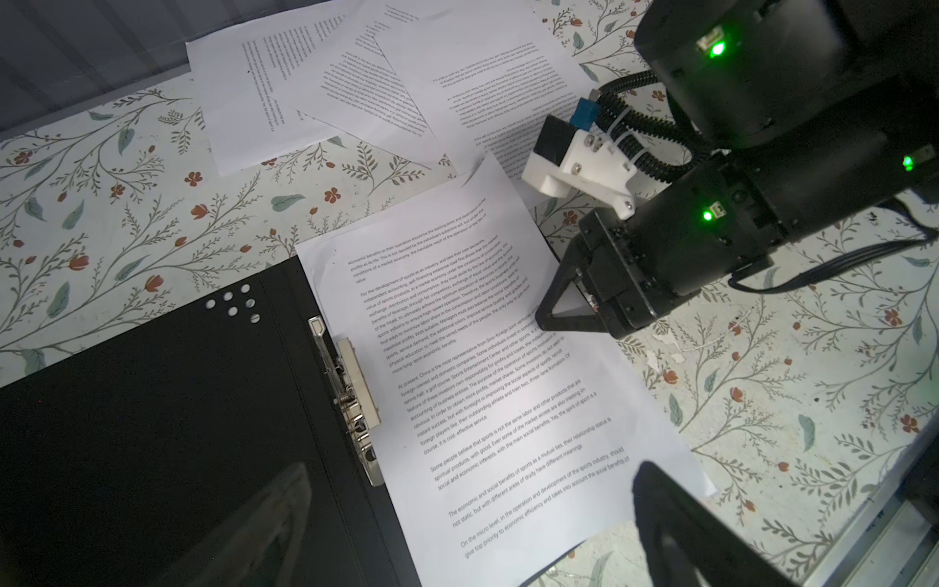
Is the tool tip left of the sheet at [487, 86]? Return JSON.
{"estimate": true}
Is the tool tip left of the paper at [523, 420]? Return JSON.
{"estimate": true}
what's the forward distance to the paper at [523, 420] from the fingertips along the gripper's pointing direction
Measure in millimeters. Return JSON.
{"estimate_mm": 134}
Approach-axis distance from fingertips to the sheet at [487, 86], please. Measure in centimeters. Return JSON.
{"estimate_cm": 39.5}
